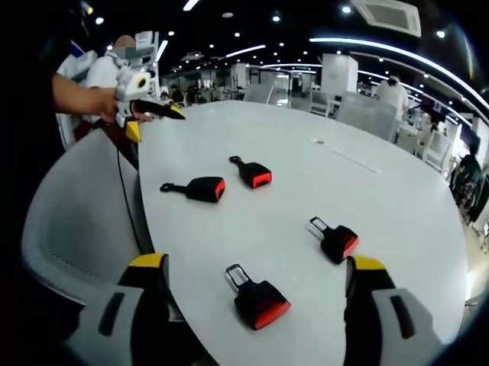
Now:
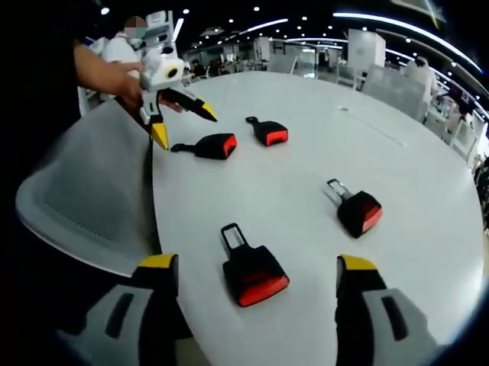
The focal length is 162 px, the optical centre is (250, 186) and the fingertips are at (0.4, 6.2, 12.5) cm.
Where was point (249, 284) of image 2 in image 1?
[259, 311]
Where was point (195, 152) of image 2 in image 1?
[185, 194]
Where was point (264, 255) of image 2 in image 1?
[268, 287]
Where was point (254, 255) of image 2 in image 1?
[259, 289]
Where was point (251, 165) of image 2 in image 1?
[240, 207]
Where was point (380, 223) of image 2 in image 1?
[357, 250]
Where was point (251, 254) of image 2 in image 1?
[256, 288]
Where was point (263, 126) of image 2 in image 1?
[248, 167]
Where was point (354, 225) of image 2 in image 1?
[335, 254]
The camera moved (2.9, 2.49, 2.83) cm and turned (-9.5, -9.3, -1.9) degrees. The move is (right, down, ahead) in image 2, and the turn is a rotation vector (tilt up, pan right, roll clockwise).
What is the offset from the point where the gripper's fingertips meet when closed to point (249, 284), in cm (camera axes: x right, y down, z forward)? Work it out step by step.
Match in image 1: (259, 311)
Lens distortion: significant, but it mostly cancels in the depth
Without the rotation = (259, 311) rotated by (9.5, 9.3, 1.9) degrees = (280, 275)
Shift in x = 280 - 249 = 31 px
Pixels from centre = 280 - 250 = 30 px
Depth = (focal length × move right - pixels from centre × move ahead) / shift = (162 × 2.9 - 30 × 2.83) / 31 = (469.8 - 84.9) / 31 = 384.9 / 31 = 12.4 cm
Right of the camera ≈ 0.0 cm
Down from the camera ≈ 8.7 cm
Offset = (right, down, depth) - fingertips = (0.0, 8.7, 12.4) - (0.4, 6.2, 12.5) = (-0.4, 2.5, -0.1) cm
Between the fingers? no
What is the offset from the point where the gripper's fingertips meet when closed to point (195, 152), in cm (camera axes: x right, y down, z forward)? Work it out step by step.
Match in image 1: (185, 194)
Lens distortion: small
Without the rotation = (185, 194) rotated by (9.5, 9.3, 1.9) degrees = (214, 166)
Shift in x = 214 - 195 = 19 px
Pixels from centre = 214 - 250 = -36 px
Depth = (focal length × move right - pixels from centre × move ahead) / shift = (162 × 2.9 - (-36) × 2.83) / 19 = (469.8 - (-101.88)) / 19 = 571.68 / 19 = 30.1 cm
Right of the camera ≈ -10.8 cm
Down from the camera ≈ -6.7 cm
Offset = (right, down, depth) - fingertips = (-10.8, -6.7, 30.1) - (0.4, 6.2, 12.5) = (-11.2, -12.9, 17.6) cm
Between the fingers? no
